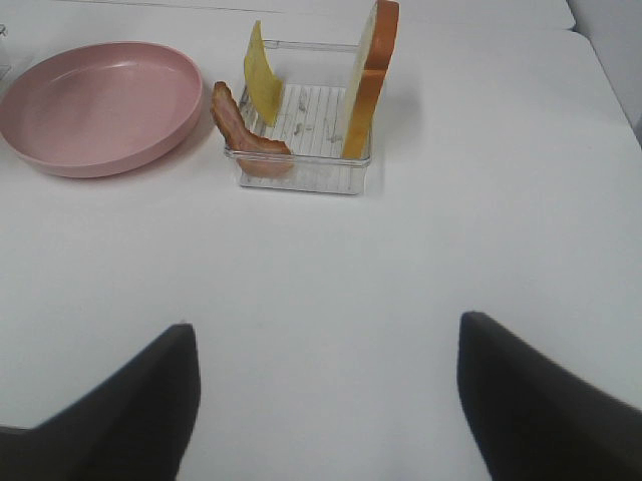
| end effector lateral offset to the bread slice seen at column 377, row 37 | Right by 5 centimeters. |
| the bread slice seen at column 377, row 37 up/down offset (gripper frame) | Up by 7 centimeters. |
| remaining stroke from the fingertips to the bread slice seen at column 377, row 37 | 34 centimeters. |
